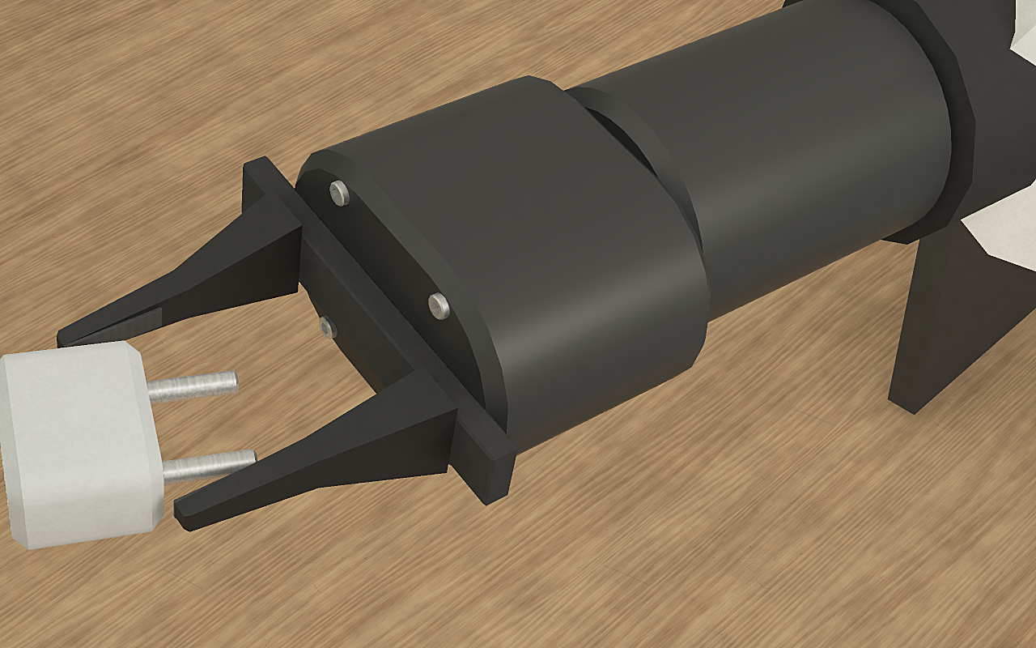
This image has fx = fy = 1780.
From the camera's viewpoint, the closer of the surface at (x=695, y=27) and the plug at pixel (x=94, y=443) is the plug at pixel (x=94, y=443).
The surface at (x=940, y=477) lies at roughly 1.96 meters from the camera.
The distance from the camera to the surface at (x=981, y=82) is 0.39 meters.
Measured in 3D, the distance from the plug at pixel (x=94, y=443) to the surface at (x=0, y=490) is 1.71 meters.
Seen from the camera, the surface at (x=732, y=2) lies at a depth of 2.69 meters.
